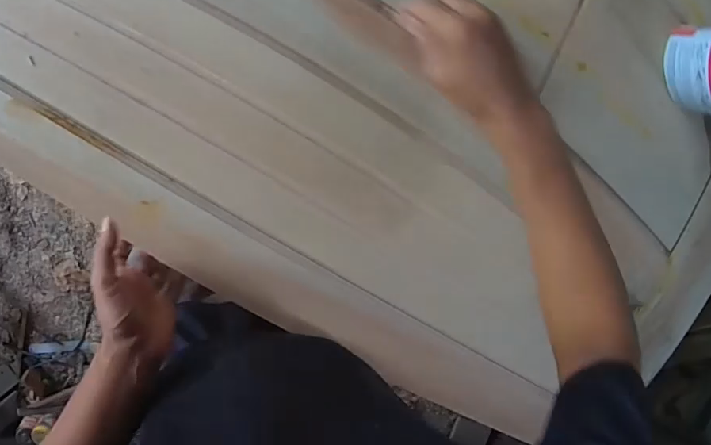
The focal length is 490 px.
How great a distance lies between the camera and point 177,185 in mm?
453

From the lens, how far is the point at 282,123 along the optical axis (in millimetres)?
455

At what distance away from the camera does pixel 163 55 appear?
0.415m

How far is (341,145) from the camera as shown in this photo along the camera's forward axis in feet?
1.547

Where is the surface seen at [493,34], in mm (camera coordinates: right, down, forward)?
(125, -150, 381)

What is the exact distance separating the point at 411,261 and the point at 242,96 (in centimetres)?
24.7

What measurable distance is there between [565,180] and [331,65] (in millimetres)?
240

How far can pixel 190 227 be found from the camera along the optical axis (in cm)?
46.7

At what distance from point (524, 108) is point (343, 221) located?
21.1 centimetres

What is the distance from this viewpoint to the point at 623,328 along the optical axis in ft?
1.223

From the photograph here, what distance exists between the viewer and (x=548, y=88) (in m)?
0.487

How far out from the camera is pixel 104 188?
440mm

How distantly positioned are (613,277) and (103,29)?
1.720ft

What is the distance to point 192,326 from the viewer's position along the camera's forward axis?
525 mm

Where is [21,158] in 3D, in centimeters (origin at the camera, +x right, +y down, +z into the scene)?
(-34.1, -6.3, 41.3)

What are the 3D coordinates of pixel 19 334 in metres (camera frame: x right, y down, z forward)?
(-1.124, 0.426, 1.361)
